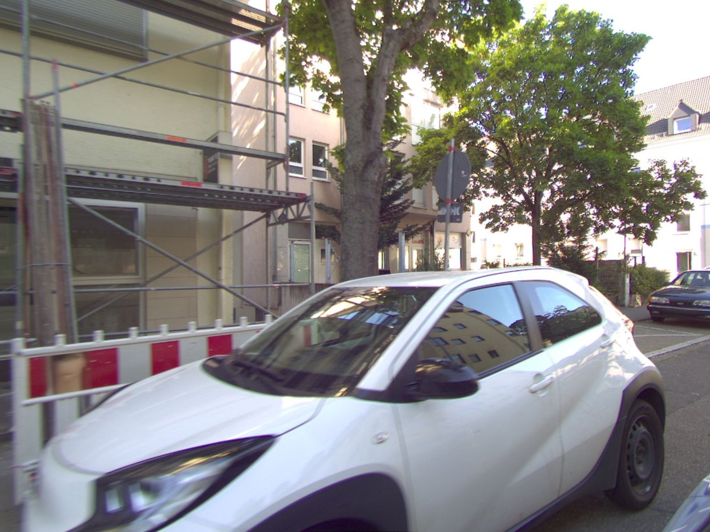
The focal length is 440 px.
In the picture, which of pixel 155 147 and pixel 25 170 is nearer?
pixel 25 170

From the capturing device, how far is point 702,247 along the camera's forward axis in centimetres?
3219

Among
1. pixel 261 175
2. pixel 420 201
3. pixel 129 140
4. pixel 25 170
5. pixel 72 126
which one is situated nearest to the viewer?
pixel 25 170

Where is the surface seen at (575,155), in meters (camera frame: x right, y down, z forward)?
(6.78, -3.28, 13.39)

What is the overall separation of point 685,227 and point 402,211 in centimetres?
2908

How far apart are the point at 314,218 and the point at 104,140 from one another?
318 cm

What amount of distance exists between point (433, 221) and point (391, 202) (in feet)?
13.4

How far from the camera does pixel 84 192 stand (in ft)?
18.6

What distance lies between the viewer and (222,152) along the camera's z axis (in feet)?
20.6

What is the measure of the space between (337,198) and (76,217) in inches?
491

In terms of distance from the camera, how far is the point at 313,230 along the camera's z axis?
231 inches

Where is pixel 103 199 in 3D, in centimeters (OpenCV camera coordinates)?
(-355, -91, 629)

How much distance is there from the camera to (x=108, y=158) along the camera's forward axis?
625 centimetres

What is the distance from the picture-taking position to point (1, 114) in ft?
15.4

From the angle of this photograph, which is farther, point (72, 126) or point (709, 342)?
point (709, 342)

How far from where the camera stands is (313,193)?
5874 millimetres

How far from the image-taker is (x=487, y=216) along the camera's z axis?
1507 centimetres

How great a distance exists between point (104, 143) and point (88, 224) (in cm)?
111

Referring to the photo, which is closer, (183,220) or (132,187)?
(132,187)

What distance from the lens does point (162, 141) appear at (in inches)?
231

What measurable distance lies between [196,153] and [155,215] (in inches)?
44.7

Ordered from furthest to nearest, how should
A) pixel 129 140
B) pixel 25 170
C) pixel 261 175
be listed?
pixel 261 175
pixel 129 140
pixel 25 170

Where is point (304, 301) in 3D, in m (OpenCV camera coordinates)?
(-0.35, 0.23, 3.03)
